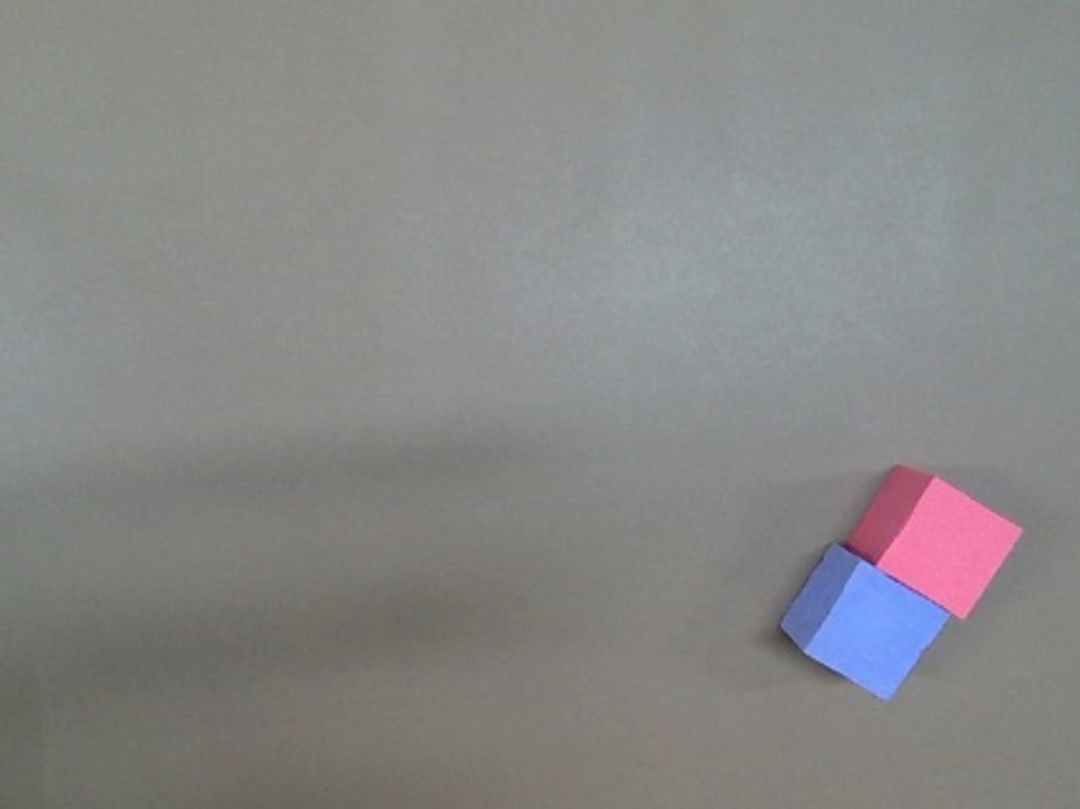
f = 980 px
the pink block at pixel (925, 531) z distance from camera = 53.4 cm
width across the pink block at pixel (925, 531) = 7.5 cm
